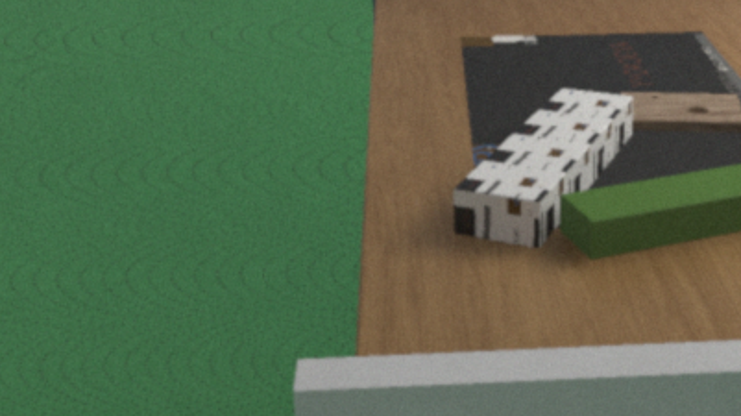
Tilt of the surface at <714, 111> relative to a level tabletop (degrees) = 2
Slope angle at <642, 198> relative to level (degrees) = 0
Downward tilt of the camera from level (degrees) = 24
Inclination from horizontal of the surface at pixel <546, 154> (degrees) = 0
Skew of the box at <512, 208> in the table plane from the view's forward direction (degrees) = 29
